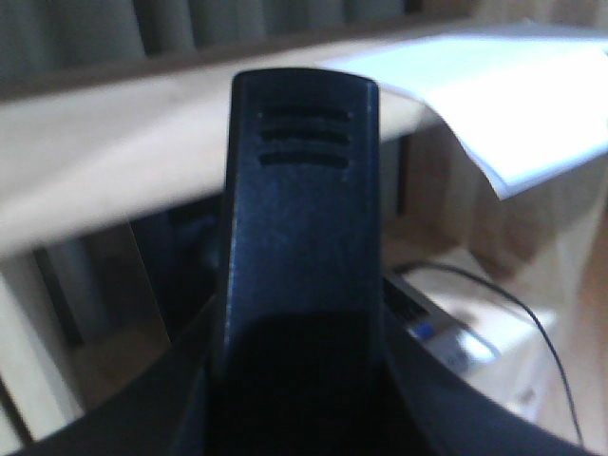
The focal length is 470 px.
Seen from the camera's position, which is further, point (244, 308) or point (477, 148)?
point (477, 148)

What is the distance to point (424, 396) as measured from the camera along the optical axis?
0.069 m

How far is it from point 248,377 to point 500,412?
41mm

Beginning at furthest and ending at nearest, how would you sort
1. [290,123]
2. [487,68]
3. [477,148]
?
[487,68]
[477,148]
[290,123]

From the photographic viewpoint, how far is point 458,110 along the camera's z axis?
31.2 centimetres

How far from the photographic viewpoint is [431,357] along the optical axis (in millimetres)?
84

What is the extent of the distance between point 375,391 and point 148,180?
0.180m

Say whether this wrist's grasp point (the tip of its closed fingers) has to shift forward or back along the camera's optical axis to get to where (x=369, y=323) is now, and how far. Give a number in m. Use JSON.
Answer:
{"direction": "back", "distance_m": 0.035}

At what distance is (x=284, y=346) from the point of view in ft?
0.272

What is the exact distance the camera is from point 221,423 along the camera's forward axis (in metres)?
0.073

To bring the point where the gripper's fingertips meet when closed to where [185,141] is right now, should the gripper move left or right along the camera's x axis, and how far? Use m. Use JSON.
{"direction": "left", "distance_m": 0.062}

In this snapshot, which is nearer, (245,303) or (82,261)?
(245,303)

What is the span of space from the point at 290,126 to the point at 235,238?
0.024 m

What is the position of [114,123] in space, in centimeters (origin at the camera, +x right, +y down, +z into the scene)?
(-11.5, -5.6, 30.6)

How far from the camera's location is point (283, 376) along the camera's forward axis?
0.266 feet

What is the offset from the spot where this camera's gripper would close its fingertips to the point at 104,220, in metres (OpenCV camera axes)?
(-0.092, -0.024, 0.110)

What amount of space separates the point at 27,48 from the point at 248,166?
521mm

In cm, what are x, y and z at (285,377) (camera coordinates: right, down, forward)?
(-0.1, 2.9, 8.1)

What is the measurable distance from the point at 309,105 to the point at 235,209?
26mm

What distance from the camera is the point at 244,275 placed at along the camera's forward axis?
0.282 ft

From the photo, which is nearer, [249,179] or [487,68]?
[249,179]

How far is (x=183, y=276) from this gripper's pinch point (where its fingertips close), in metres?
0.470

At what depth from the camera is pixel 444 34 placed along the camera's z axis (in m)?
0.496

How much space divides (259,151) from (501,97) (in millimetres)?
292

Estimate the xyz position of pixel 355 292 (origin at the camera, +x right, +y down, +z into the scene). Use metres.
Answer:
(0.012, 0.016, 0.087)

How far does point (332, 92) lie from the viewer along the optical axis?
0.311 feet

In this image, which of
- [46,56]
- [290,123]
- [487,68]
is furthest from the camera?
[46,56]
